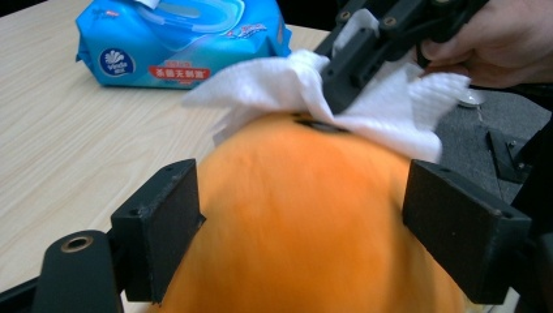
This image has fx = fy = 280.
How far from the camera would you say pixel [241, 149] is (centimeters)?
about 12.4 centimeters
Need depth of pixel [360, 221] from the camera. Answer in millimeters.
about 91 millimeters
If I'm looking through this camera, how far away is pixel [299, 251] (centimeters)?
about 8.7 centimeters
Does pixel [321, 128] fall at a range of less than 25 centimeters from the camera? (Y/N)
Y
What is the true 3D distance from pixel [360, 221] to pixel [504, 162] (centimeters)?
about 141.2 centimeters
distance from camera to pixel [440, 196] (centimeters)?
about 7.9 centimeters
